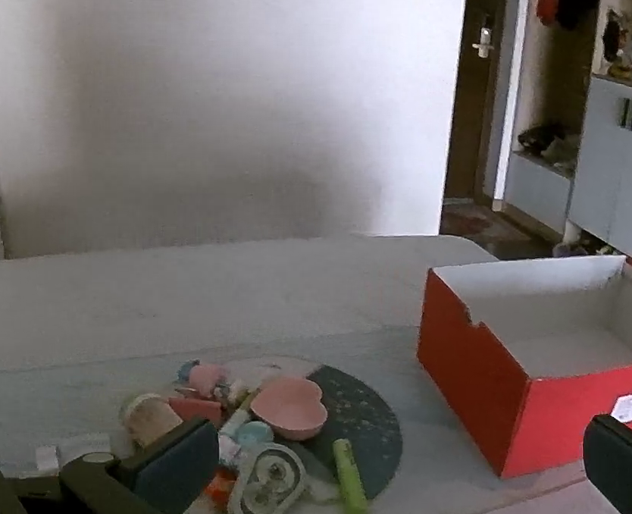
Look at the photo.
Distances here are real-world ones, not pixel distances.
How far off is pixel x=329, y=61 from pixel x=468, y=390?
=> 1136 mm.
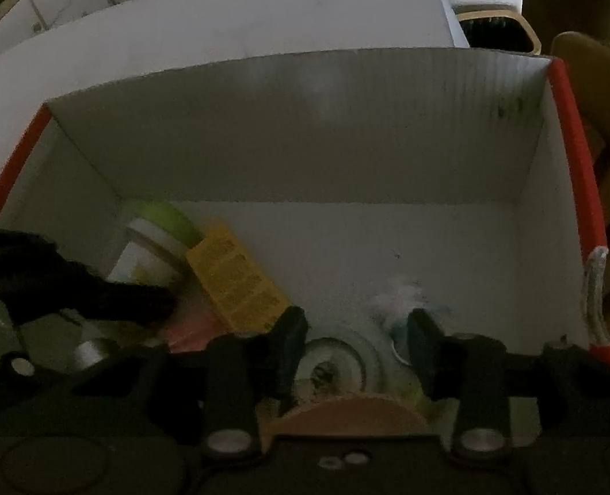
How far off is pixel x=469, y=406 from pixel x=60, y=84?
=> 550 mm.
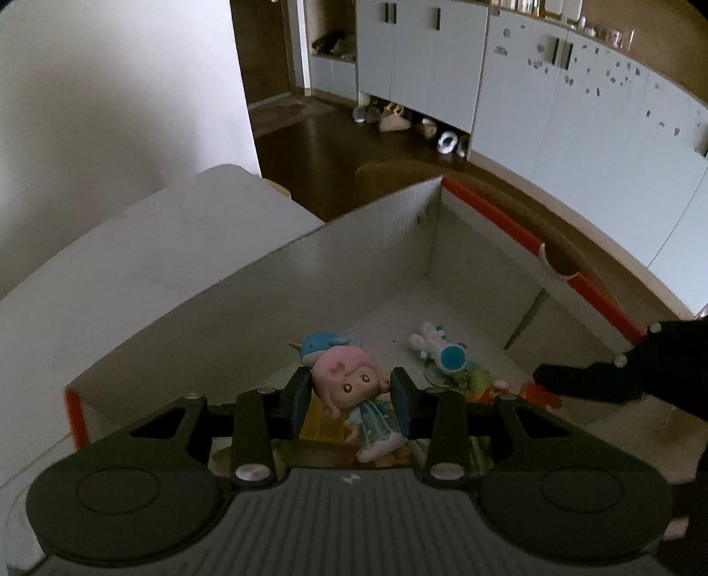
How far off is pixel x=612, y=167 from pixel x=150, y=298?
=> 1706 mm.
